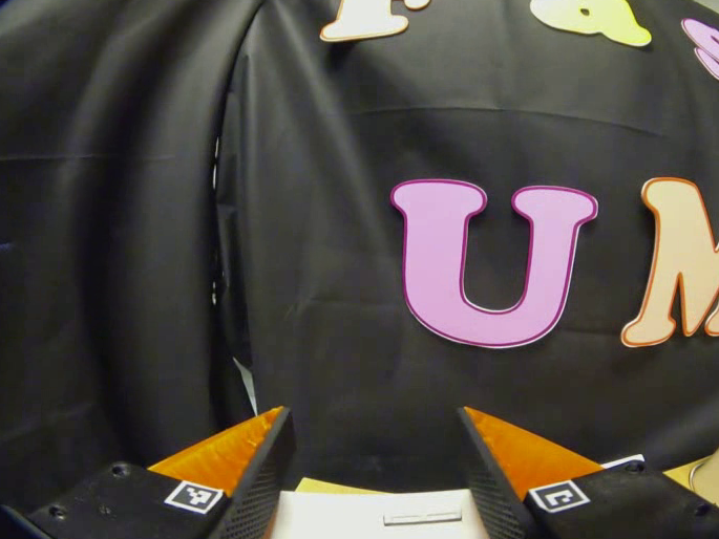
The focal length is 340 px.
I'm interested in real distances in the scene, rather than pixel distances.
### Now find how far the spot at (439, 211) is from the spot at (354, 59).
33.1 cm.

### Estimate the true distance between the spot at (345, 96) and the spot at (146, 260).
41.8 cm.

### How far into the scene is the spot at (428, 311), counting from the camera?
49.5 cm.

